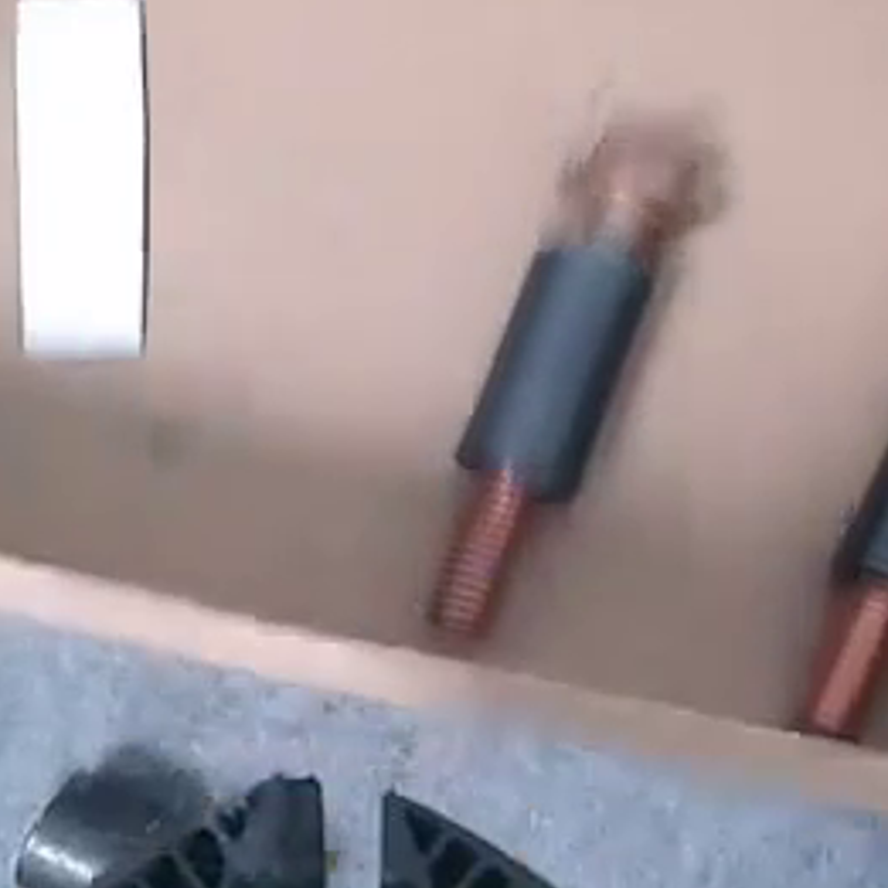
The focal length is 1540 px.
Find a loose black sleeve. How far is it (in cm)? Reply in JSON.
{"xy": [96, 828], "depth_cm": 20.0}
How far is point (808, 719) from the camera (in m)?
0.210
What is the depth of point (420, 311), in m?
0.221
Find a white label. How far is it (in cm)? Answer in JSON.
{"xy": [83, 171], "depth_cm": 22.3}
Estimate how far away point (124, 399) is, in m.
0.220
